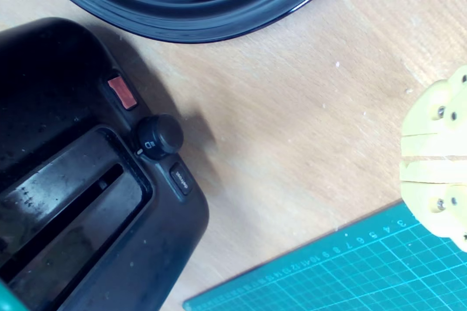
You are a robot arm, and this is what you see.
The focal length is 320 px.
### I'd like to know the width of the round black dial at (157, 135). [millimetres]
38 millimetres

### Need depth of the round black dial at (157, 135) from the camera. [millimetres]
256 millimetres

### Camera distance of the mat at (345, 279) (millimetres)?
358 millimetres

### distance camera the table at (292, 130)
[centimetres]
28.4 centimetres

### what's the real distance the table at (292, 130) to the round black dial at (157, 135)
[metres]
0.117 metres

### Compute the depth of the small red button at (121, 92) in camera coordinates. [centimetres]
25.9 centimetres

